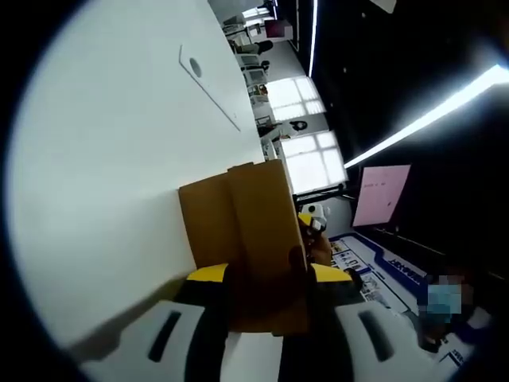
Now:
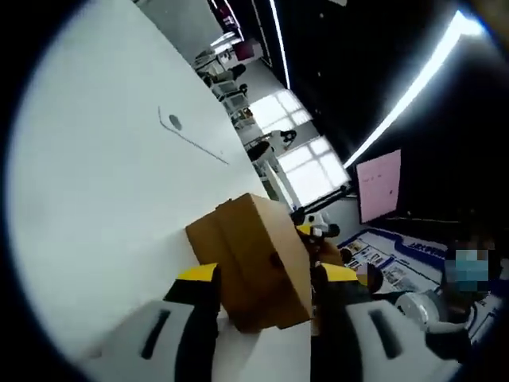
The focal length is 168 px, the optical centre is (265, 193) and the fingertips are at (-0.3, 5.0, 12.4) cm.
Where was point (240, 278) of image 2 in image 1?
[243, 266]
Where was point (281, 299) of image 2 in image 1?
[285, 301]
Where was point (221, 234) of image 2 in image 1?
[229, 202]
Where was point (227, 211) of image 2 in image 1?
[244, 175]
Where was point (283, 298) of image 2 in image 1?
[289, 301]
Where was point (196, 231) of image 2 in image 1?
[193, 194]
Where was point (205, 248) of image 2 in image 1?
[200, 216]
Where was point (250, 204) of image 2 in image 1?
[280, 172]
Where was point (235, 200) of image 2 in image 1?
[259, 165]
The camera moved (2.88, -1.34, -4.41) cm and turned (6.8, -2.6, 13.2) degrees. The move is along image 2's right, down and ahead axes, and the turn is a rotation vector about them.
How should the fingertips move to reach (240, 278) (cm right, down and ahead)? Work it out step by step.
Match in image 1: (243, 266)
Lens distortion: too large to triangulate
Depth by eye ≈ 15.6 cm
Right of the camera ≈ -2.6 cm
Down from the camera ≈ 8.8 cm
From the fingertips = (right, down, depth) − fingertips = (-2.6, 8.8, 15.6) − (-0.3, 5.0, 12.4) = (-2.3, 3.8, 3.2) cm
Is that point where the fingertips would close? no
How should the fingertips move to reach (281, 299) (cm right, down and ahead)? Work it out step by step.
Match in image 1: (285, 301)
Lens distortion: too large to triangulate
Depth by eye ≈ 14.3 cm
Right of the camera ≈ 1.5 cm
Down from the camera ≈ 10.6 cm
From the fingertips = (right, down, depth) − fingertips = (1.5, 10.6, 14.3) − (-0.3, 5.0, 12.4) = (1.8, 5.6, 1.9) cm
Is that point where the fingertips would close? no
